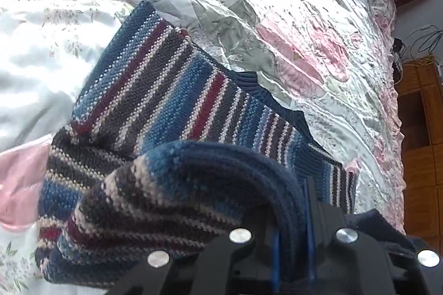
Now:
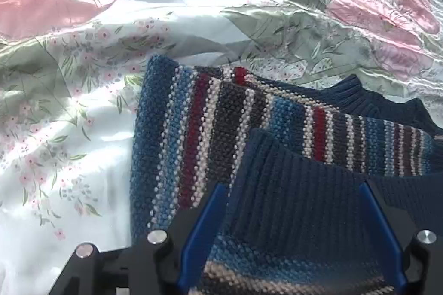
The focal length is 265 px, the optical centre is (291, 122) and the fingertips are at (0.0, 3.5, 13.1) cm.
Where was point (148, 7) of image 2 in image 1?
out of view
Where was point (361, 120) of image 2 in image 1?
[247, 95]
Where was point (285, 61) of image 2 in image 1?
[212, 42]
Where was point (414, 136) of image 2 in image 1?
[286, 128]
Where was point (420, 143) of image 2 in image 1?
[290, 136]
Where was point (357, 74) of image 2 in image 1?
[257, 73]
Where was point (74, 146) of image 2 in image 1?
[83, 20]
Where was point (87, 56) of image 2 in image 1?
out of view
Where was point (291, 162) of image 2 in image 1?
[189, 99]
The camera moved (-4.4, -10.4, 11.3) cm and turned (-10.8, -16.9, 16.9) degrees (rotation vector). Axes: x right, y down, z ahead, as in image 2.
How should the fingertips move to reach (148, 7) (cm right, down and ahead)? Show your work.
In image 1: out of view, so can't triangulate
Depth ≈ 17.7 cm
Right of the camera ≈ -11.6 cm
Down from the camera ≈ -9.2 cm
Offset = (right, down, depth) - fingertips = (-11.6, -9.2, 17.7) - (0.0, 3.5, 13.1) = (-11.6, -12.7, 4.6) cm
Between the fingers? no
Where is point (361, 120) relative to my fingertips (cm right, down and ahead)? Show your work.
In image 1: (247, 95)
Lens distortion: small
Corrected for the turn = (247, 95) rotated by (10.8, 16.9, -16.9) degrees = (311, 47)
Parallax in y = 47 - 120 = -73 px
Pixels from centre = 47 - 122 = -75 px
Depth = (focal length · move down - pixels from centre · move ahead) / parallax = (265 · (-10.4) - (-75) · 11.3) / (-73) = (-2756 - (-847.5)) / (-73) = -1908.5 / (-73) = 26.1 cm
Right of the camera = (x - centre x) · depth / focal length = (361 - 291) · 26.1 / 265 = 6.9 cm
Down from the camera = (y - centre y) · depth / focal length = (120 - 122) · 26.1 / 265 = -0.2 cm
Offset = (right, down, depth) - fingertips = (6.9, -0.2, 26.1) - (0.0, 3.5, 13.1) = (6.9, -3.7, 13.0) cm
Between the fingers? no
